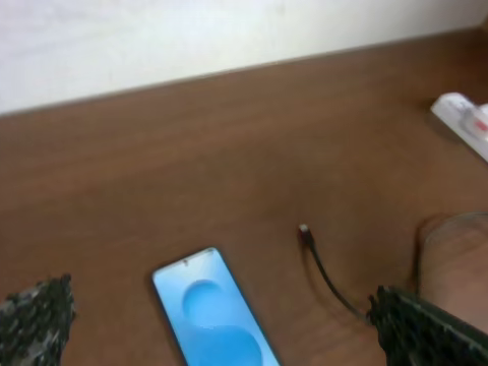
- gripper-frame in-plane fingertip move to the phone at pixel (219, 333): left 9 millimetres and down 183 millimetres
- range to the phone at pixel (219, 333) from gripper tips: 229 millimetres
